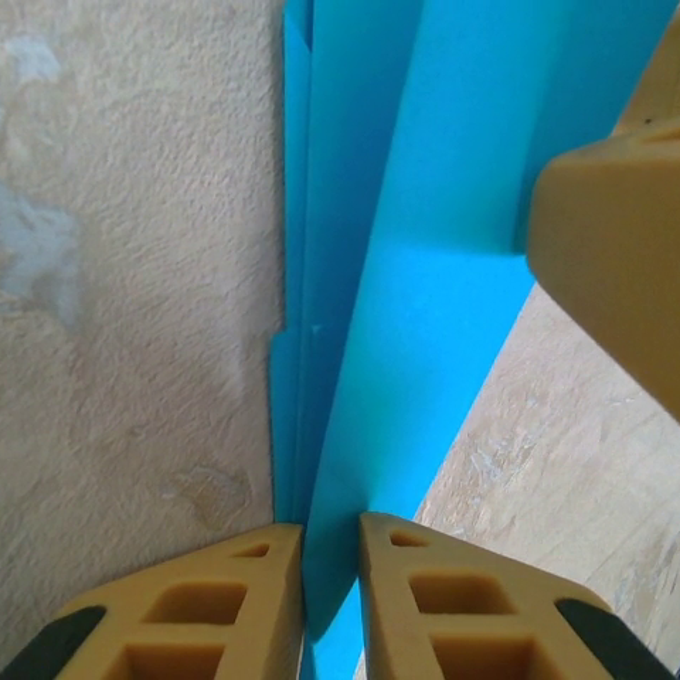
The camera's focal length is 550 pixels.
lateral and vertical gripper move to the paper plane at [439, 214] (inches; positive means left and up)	(-0.6, +2.1)
